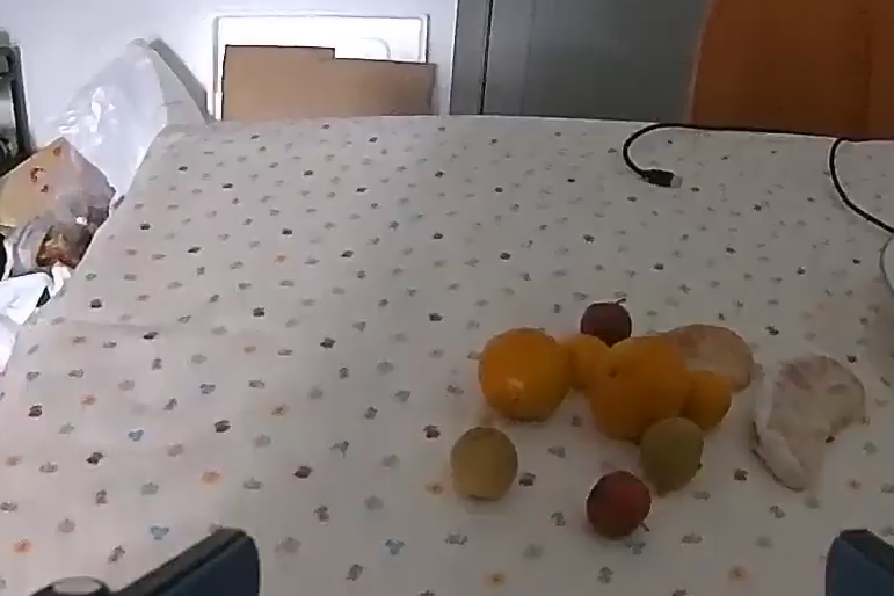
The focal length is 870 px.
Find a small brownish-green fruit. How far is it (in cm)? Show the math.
Pixel: (482, 459)
Opposite edges: (484, 427), (484, 500)
Span in pixels = 500 − 427 = 73 px
Physical span ≈ 2.8 cm
Depth = focal length × physical span ÷ span in pixels = 870 × 2.8 ÷ 73 = 33.4 cm
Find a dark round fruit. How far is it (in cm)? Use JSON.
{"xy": [598, 313], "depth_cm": 42.2}
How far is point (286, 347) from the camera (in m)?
0.40
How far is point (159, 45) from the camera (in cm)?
167.6
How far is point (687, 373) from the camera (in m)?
0.37
